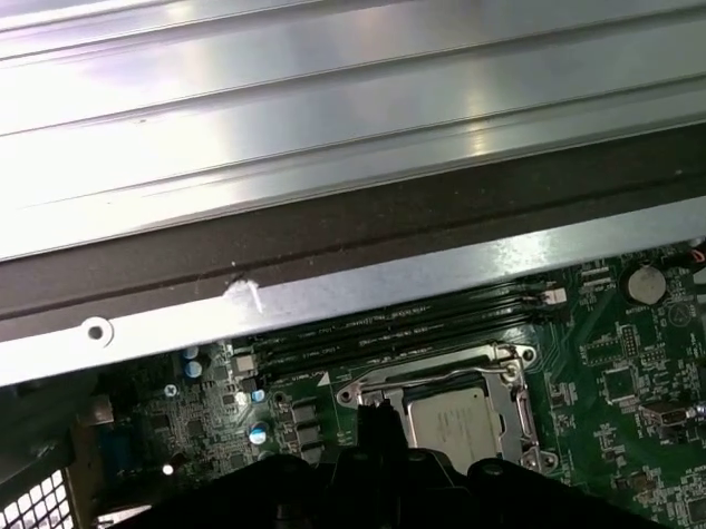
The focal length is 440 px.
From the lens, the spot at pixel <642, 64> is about 254 mm away.
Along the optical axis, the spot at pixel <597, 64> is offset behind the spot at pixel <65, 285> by 188 mm.
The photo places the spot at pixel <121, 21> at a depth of 235 mm.
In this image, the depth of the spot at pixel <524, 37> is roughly 250 mm.
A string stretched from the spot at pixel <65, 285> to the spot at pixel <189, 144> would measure 194 mm.
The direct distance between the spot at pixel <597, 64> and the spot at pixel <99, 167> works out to 284 mm.
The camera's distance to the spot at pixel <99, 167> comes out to 238 mm.
